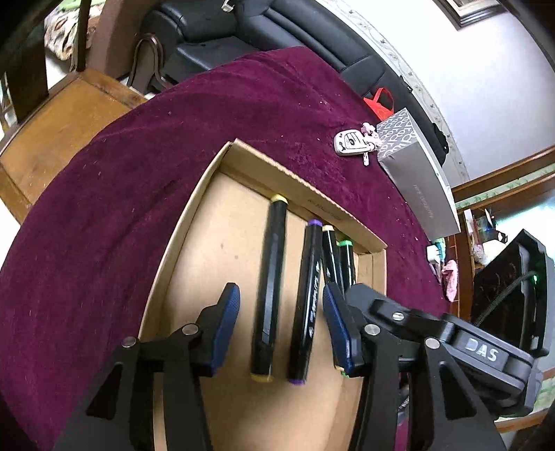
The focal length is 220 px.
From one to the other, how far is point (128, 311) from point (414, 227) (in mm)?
503

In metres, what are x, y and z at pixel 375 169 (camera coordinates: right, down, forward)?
(0.178, -0.104, 0.352)

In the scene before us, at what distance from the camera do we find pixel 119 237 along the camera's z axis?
103 mm

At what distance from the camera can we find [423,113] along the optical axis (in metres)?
1.084

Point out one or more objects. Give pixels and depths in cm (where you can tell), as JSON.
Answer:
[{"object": "grey patterned box", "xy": [417, 180], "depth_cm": 35.3}, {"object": "wooden chair", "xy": [69, 114]}, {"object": "black sofa", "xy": [264, 30]}, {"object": "purple-capped marker", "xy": [308, 298], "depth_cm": 16.1}, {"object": "shallow cardboard tray", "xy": [187, 222]}, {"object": "yellow-capped marker", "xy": [269, 288], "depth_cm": 14.4}]

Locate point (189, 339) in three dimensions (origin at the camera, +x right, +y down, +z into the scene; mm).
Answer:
(-34, 43, 68)

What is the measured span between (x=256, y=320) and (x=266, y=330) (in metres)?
0.010

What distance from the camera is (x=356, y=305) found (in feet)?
0.396

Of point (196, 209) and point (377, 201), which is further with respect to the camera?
point (377, 201)

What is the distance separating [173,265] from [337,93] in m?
0.442

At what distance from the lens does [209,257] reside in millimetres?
139

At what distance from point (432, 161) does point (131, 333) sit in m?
0.676

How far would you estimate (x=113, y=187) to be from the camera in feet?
0.346

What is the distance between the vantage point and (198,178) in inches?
5.72

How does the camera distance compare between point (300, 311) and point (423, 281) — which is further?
point (423, 281)

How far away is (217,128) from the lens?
0.166m

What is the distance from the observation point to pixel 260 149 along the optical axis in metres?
0.194
